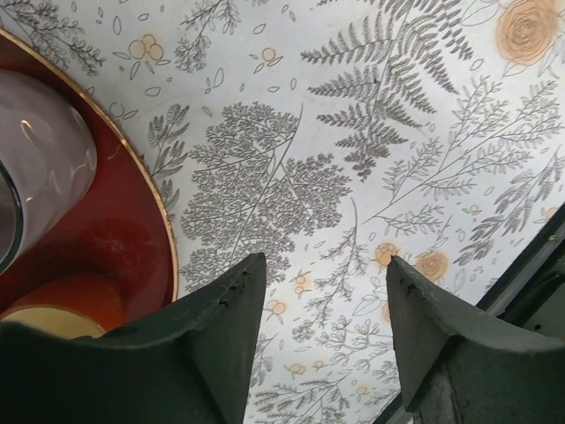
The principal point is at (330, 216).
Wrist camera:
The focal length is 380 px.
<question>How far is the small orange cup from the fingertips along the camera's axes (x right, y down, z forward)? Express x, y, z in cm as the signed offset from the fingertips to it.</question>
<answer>(-14.5, 3.2, 5.6)</answer>
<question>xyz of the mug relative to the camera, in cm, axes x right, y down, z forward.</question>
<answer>(-12.2, -1.9, 14.8)</answer>
